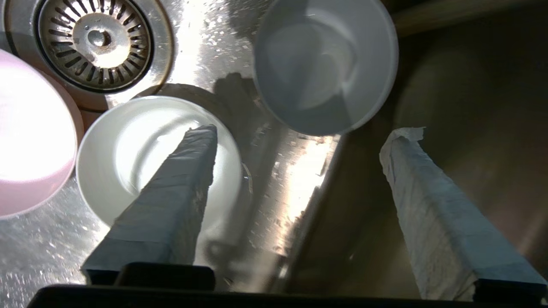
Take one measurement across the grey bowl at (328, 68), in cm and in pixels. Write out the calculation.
Physical size ≈ 12.5 cm
Edges: (253, 68), (397, 68)
Size in pixels = 397 − 253 = 144 px
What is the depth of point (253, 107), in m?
0.267
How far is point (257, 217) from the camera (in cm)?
29.6
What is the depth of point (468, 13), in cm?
18.2
